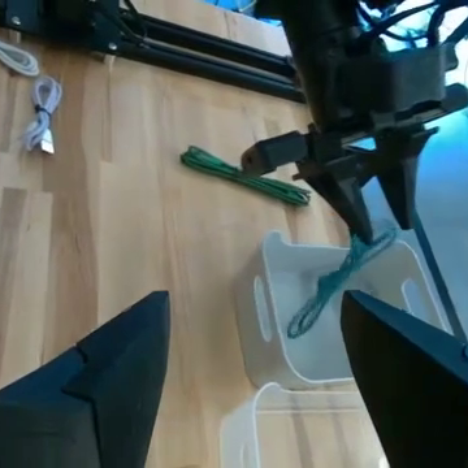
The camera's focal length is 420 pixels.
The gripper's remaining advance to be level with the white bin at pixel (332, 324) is 30.3 cm.
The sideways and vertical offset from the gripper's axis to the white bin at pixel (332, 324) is 10.9 cm to the right and 20.1 cm down.
